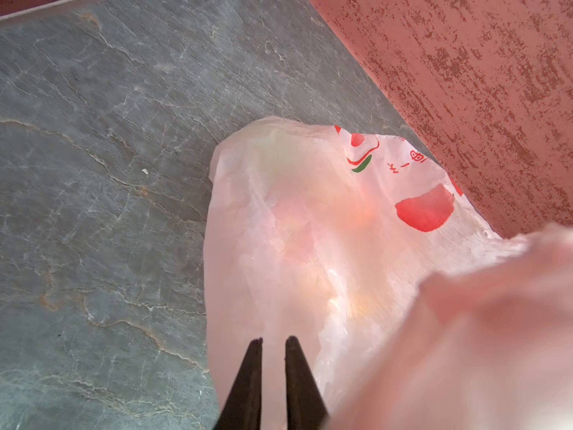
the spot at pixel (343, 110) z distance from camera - 44.3 centimetres
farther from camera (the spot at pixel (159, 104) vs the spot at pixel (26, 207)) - the spot at pixel (159, 104)
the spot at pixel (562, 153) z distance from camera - 51.0 centimetres
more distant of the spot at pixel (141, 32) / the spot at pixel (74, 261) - the spot at pixel (141, 32)
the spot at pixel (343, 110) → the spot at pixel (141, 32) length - 32.2 centimetres
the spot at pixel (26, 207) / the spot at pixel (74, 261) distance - 5.0 centimetres
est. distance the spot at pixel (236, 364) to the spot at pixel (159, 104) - 24.6 centimetres
